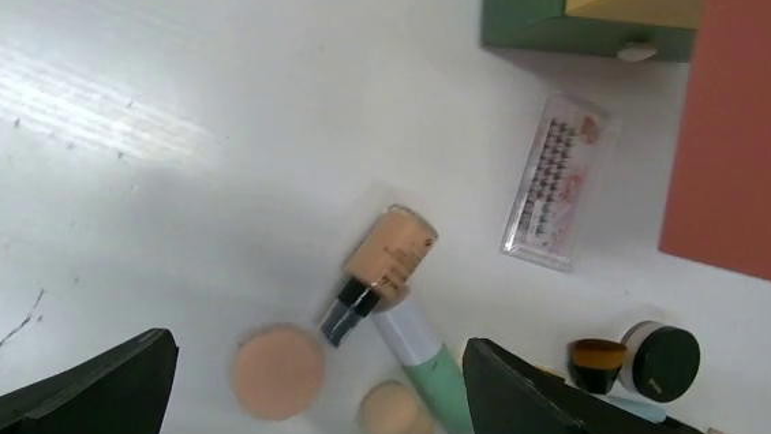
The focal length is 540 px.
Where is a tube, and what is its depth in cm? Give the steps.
Position in the image: (427, 367)
Endpoints: (411, 383), (452, 356)
Span in the image = sqrt((452 - 411)^2 + (383 - 356)^2) = 49 px
True span ≈ 3.3 cm
Distance from the camera = focal length * true span / span in the image = 540 * 3.3 / 49 = 36.4 cm
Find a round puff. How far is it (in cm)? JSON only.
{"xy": [273, 373], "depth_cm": 34.0}
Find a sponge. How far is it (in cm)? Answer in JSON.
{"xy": [396, 416], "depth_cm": 36.0}
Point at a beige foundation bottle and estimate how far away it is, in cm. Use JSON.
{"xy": [380, 269], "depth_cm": 31.9}
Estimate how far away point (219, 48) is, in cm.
29.8
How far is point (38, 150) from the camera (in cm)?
27.9
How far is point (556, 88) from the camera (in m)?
0.372
